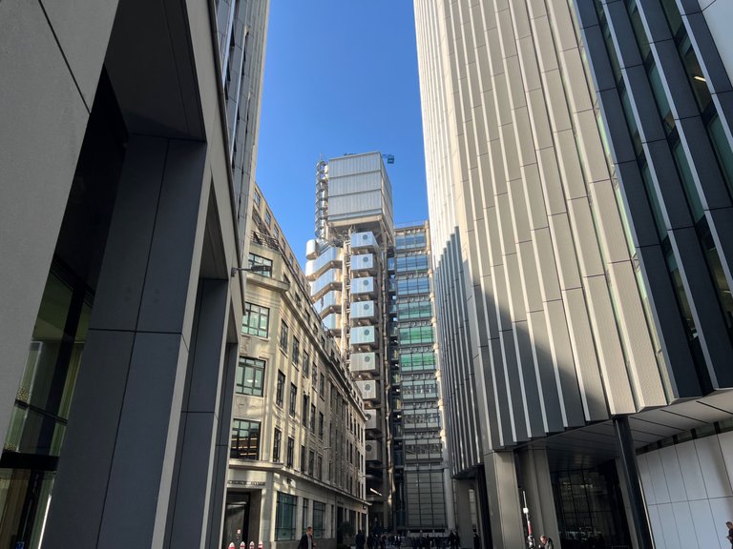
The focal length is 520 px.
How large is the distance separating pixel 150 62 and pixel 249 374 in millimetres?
24356

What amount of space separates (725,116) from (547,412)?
454 inches

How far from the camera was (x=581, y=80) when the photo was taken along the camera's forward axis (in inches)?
838

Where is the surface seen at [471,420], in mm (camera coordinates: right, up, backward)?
(6186, -8594, -30734)

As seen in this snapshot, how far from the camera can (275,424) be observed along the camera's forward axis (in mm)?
29797

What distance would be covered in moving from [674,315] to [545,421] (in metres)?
6.42

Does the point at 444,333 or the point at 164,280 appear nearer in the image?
the point at 164,280

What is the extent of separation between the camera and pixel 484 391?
78.8 feet

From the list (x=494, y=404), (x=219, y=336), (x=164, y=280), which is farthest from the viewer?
(x=494, y=404)

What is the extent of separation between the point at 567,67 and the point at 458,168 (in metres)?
7.41

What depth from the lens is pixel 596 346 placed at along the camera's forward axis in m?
19.0

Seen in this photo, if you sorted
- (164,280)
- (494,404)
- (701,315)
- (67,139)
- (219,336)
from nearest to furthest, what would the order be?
(67,139)
(164,280)
(219,336)
(701,315)
(494,404)

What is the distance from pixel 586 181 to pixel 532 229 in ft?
9.39

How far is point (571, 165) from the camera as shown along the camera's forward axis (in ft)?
69.4

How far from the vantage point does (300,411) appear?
35.6 meters

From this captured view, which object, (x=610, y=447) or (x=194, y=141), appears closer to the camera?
(x=194, y=141)

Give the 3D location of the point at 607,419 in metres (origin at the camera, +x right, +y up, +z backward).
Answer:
(8.25, -4.98, -17.94)

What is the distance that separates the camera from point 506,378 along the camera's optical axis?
22.0 m

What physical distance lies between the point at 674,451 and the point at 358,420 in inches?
1863

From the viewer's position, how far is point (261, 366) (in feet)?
98.0

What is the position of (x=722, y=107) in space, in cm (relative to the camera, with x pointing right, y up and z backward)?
(888, 417, -1305)

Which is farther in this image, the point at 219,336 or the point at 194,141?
the point at 219,336

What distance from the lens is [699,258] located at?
1462 centimetres
